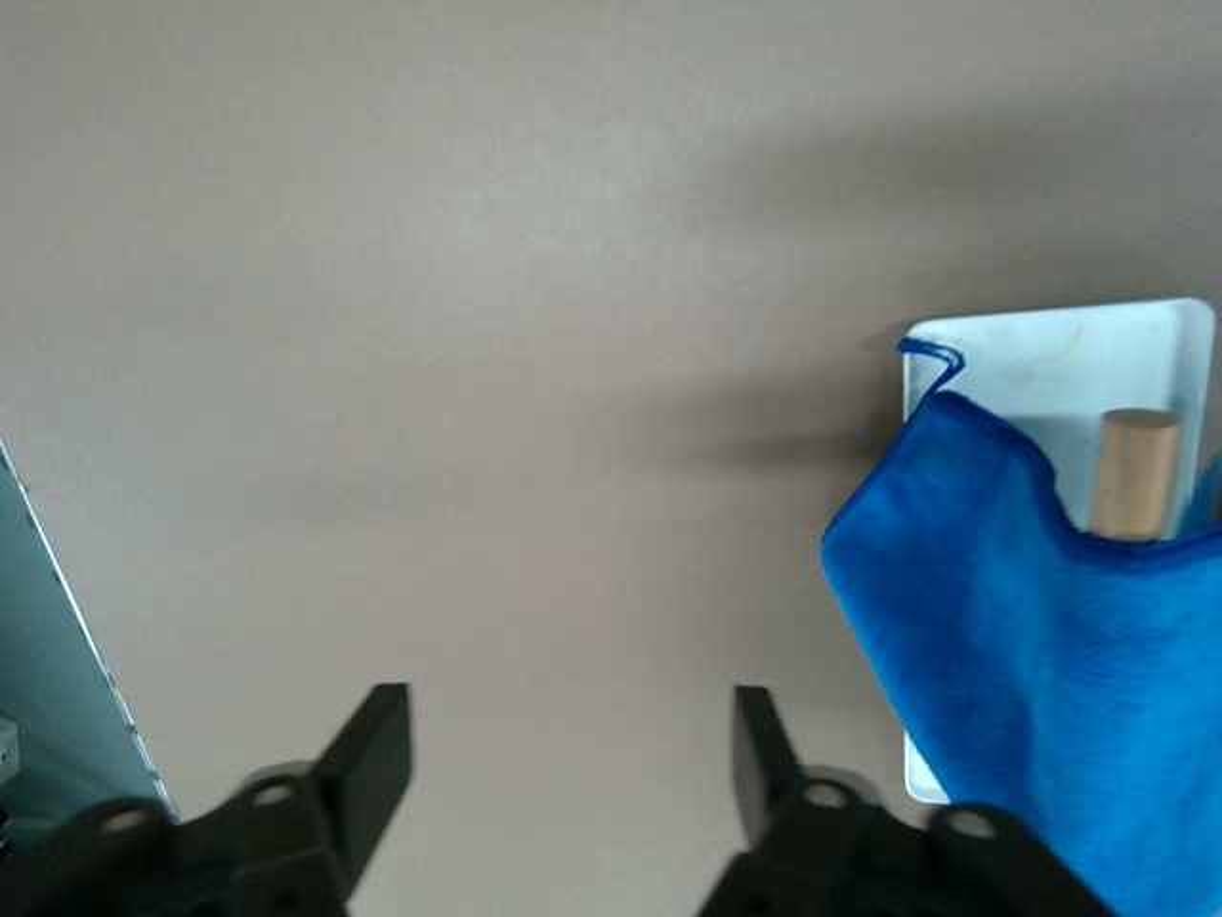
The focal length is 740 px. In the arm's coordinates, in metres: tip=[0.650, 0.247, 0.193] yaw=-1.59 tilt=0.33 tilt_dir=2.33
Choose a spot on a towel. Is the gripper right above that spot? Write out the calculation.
Towel: pixel (1045, 654)
Spot straight below the gripper: (691, 470)
Error right in the picture ≈ 0.119 m
Error up in the picture ≈ -0.010 m
Picture right, in the arm's axes = (cos(yaw), sin(yaw)) = (cos(-1.59), sin(-1.59)) = (-0.019, -1.000)
Picture up, in the arm's axes = (-sin(yaw), cos(yaw)) = (1.000, -0.019)
Move = error right × picture right + error up × picture up = 0.119 × (-0.019, -1.000) + (-0.010) × (1.000, -0.019) = (-0.012, -0.119) m
Goal = tip + move = (0.650, 0.247) + (-0.012, -0.119) = (0.638, 0.128) m
Length of the move = √((-0.012)² + (-0.119)²) = 0.120 m
Lined up (within 0.02 m)? 0.120 ≥ 0.02, so no
